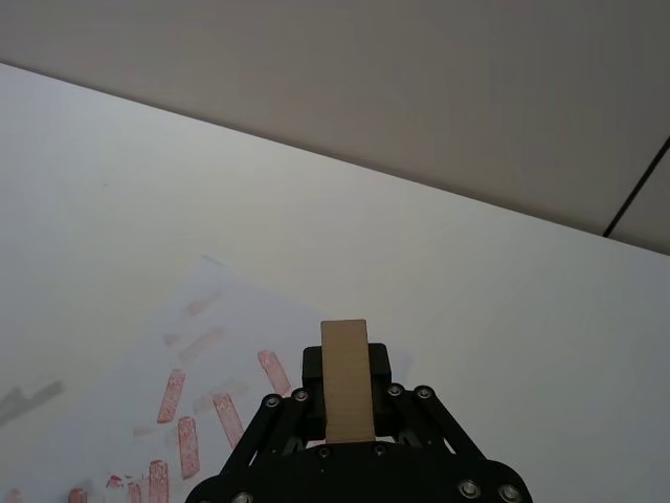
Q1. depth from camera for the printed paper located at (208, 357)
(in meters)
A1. 0.322m.

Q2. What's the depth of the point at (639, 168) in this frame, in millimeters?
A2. 346mm.

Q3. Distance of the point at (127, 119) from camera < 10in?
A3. No.

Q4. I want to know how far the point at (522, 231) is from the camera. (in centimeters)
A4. 38.8cm.

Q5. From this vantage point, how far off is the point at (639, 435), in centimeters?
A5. 28.2cm.

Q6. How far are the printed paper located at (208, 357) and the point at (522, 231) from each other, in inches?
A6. 11.9in.

